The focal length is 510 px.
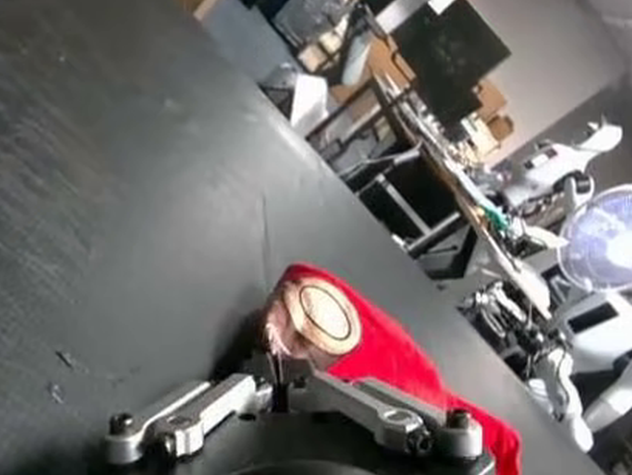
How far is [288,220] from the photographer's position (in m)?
0.395

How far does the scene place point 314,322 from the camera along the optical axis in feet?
0.801

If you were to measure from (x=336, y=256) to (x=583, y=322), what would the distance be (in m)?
1.864

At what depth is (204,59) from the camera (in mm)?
459

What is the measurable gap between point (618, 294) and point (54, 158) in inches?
87.13

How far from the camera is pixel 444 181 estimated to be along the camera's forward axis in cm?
210.0

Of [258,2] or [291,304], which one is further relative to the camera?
[258,2]

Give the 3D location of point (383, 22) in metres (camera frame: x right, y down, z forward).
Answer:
(0.367, -1.182, 2.871)

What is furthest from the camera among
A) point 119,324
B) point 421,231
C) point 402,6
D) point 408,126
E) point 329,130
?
point 421,231

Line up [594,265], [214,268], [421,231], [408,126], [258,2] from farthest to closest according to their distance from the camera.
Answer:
[258,2] → [421,231] → [408,126] → [594,265] → [214,268]

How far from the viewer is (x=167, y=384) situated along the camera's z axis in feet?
0.625

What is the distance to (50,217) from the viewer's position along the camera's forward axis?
18.8 cm

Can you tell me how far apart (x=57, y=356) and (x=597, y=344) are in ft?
6.954

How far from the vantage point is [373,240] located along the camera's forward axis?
558mm

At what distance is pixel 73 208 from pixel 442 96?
2.104m

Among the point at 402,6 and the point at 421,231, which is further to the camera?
the point at 421,231

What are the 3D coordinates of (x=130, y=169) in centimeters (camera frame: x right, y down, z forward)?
(-9.7, -3.6, 25.6)

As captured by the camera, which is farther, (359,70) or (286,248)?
(359,70)

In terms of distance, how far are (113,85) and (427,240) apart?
2286mm

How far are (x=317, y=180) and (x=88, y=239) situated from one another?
341 mm

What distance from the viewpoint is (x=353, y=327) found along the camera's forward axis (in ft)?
0.836

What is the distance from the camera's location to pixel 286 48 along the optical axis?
219.13 inches

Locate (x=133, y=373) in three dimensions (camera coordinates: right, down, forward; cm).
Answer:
(-6.7, 5.0, 17.9)
